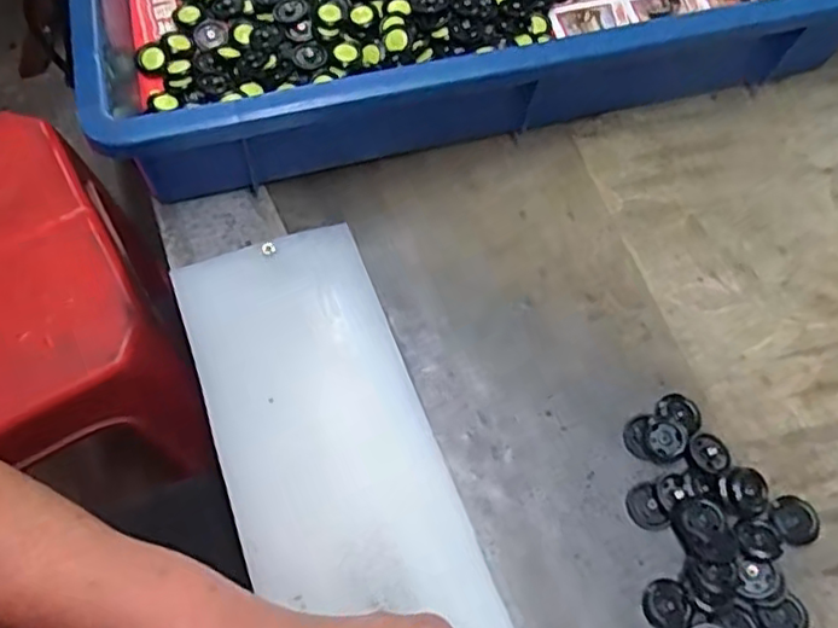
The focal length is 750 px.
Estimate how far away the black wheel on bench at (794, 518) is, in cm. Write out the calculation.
Edge pixels: (794, 495), (794, 548)
Real size ≈ 2.3 cm
Size in the image = 548 - 495 = 53 px
Depth = focal length · real size / size in the image = 750 · 2.3 / 53 = 32.5 cm
